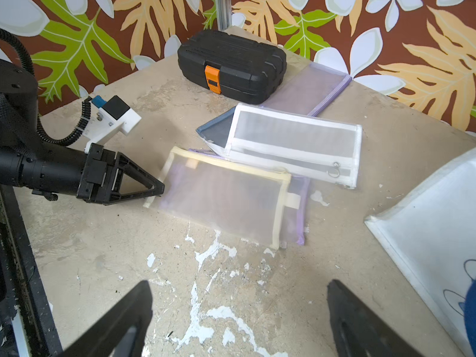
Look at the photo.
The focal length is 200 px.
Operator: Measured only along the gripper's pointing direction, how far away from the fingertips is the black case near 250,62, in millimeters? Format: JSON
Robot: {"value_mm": 424}
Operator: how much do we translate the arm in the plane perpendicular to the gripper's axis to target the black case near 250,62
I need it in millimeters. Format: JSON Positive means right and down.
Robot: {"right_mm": 22, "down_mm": -103}
